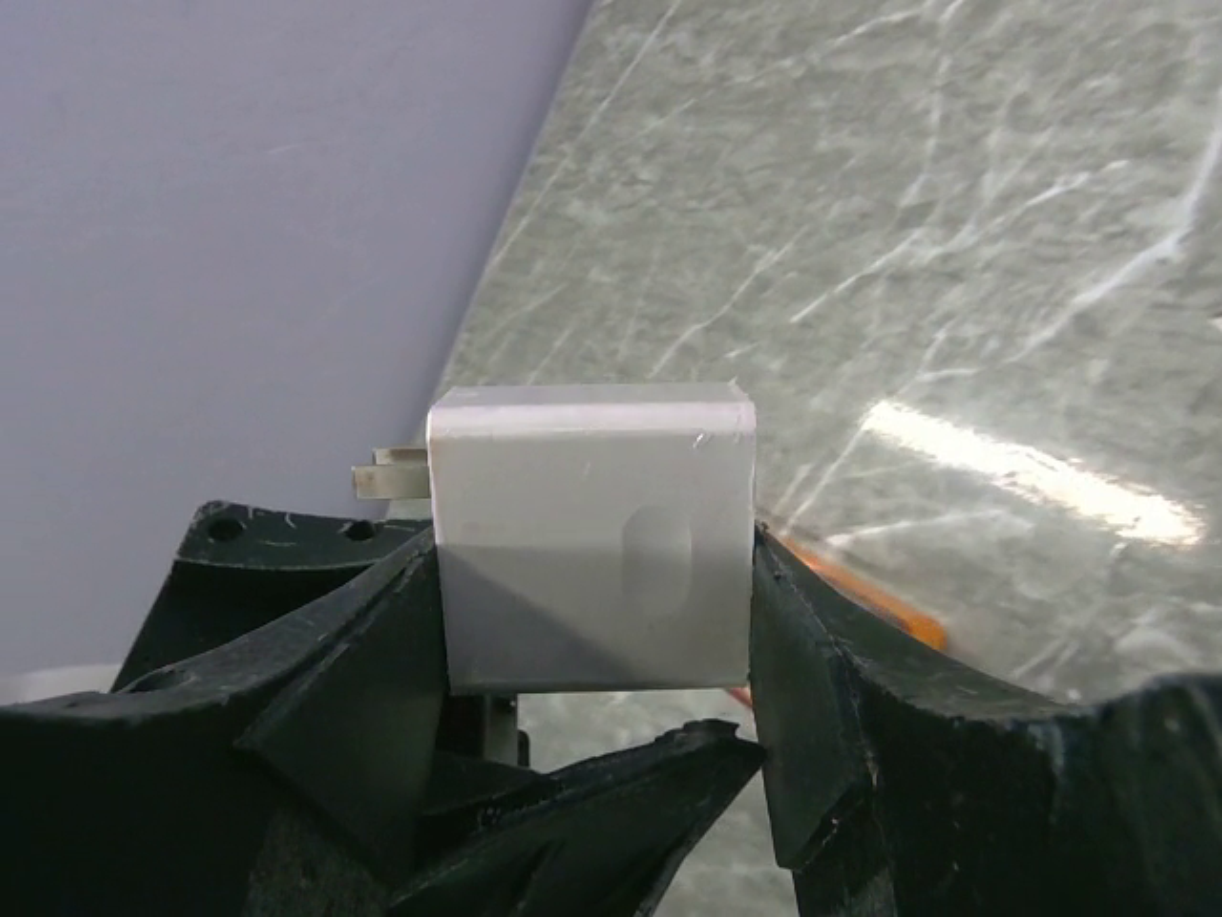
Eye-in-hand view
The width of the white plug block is 5 cm.
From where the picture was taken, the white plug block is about 13 cm away.
